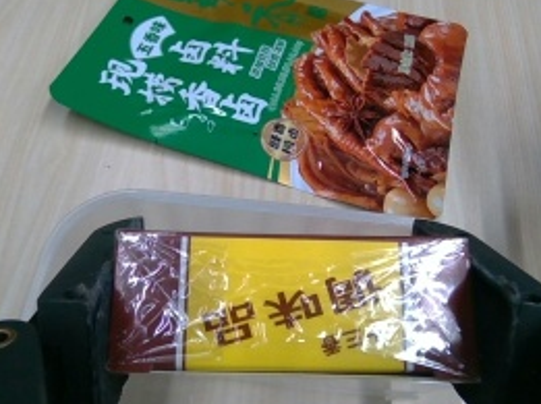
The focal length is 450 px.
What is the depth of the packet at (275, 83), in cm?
27.5
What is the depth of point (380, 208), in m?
0.240
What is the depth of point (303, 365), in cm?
7.2
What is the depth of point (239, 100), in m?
0.262
